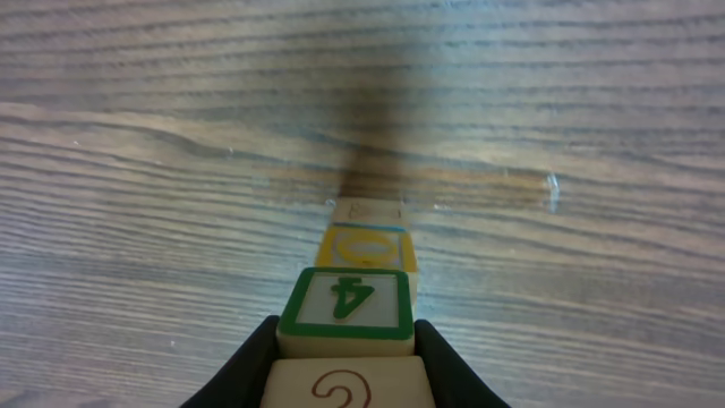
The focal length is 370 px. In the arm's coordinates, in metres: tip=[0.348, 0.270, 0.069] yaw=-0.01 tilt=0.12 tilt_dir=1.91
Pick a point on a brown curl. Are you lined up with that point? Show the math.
Brown curl: pixel (344, 384)
Spot straight below the gripper: (366, 229)
Gap right in the picture ≈ -0.001 m
Gap up in the picture ≈ 0.007 m (measured in the arm's xy plane; from this camera angle, the point appears below the landing spot)
Picture right, in the arm's axes = (cos(yaw), sin(yaw)) = (cos(-0.01), sin(-0.01)) = (1.000, -0.010)
Picture up, in the arm's axes = (-sin(yaw), cos(yaw)) = (0.010, 1.000)
Move = gap right * picture right + gap up * picture up = -0.001 * (1.000, -0.010) + 0.007 * (0.010, 1.000) = (-0.001, 0.007) m
Goal = tip + move = (0.348, 0.270) + (-0.001, 0.007) = (0.347, 0.277) m
Length of the move = sqrt((-0.001)^2 + 0.007^2) = 0.007 m
Lined up (within 0.02 m)? 0.007 < 0.02, so yes
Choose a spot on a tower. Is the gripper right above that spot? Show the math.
Tower: pixel (365, 246)
Spot straight below the gripper: (366, 229)
Gap right in the picture ≈ 0.001 m
Gap up in the picture ≈ 0.008 m (measured in the arm's xy plane; from this camera angle, the point appears below the landing spot)
Picture right, in the arm's axes = (cos(yaw), sin(yaw)) = (cos(-0.01), sin(-0.01)) = (1.000, -0.010)
Picture up, in the arm's axes = (-sin(yaw), cos(yaw)) = (0.010, 1.000)
Move = gap right * picture right + gap up * picture up = 0.001 * (1.000, -0.010) + 0.008 * (0.010, 1.000) = (0.001, 0.008) m
Goal = tip + move = (0.348, 0.270) + (0.001, 0.008) = (0.349, 0.278) m
Length of the move = sqrt(0.001^2 + 0.008^2) = 0.008 m
Lined up (within 0.02 m)? 0.008 < 0.02, so yes
